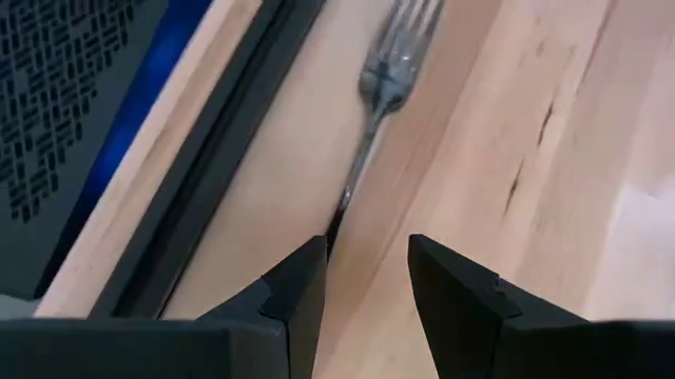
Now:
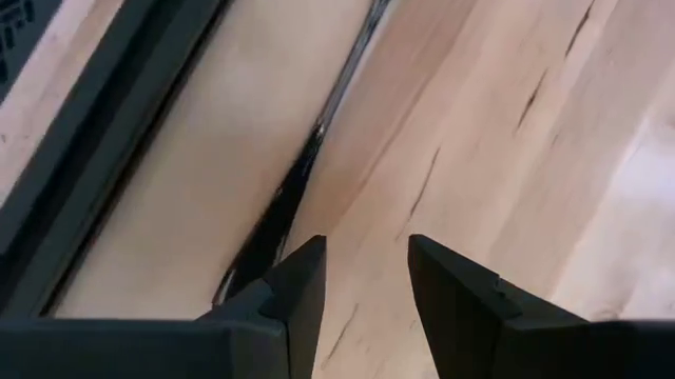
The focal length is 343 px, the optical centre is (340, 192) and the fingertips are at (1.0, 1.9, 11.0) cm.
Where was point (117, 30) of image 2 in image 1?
[170, 177]
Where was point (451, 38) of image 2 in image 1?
[433, 148]
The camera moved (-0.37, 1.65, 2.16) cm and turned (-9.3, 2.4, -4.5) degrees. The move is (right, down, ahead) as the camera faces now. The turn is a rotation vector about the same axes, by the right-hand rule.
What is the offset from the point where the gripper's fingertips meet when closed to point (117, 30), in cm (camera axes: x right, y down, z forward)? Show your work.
In image 1: (170, 177)
Lens distortion: small
Without the rotation = (170, 177) rotated by (9.3, -2.4, 4.5) degrees = (151, 105)
Shift in y = 105 - 30 = 75 px
Pixels from centre = 105 - 192 = -87 px
Depth = (focal length · move down - pixels from centre · move ahead) / shift = (343 · 1.65 - (-87) · 2.16) / 75 = (565.95 - (-187.92)) / 75 = 753.87 / 75 = 10.1 cm
Right of the camera ≈ -6.7 cm
Down from the camera ≈ -4.9 cm
From the fingertips = (right, down, depth) - fingertips = (-6.7, -4.9, 10.1) - (1.0, 1.9, 11.0) = (-7.7, -6.8, -0.9) cm
Between the fingers? no
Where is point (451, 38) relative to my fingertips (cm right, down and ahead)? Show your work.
In image 1: (433, 148)
Lens distortion: small
Without the rotation = (433, 148) rotated by (9.3, -2.4, 4.5) degrees = (426, 98)
Shift in y = 98 - 38 = 60 px
Pixels from centre = 98 - 192 = -94 px
Depth = (focal length · move down - pixels from centre · move ahead) / shift = (343 · 1.65 - (-94) · 2.16) / 60 = (565.95 - (-203.04)) / 60 = 768.99 / 60 = 12.8 cm
Right of the camera = (x - centre x) · depth / focal length = (451 - 340) · 12.8 / 343 = 4.1 cm
Down from the camera = (y - centre y) · depth / focal length = (38 - 192) · 12.8 / 343 = -5.7 cm
From the fingertips = (right, down, depth) - fingertips = (4.1, -5.7, 12.8) - (1.0, 1.9, 11.0) = (3.1, -7.6, 1.8) cm
Between the fingers? no
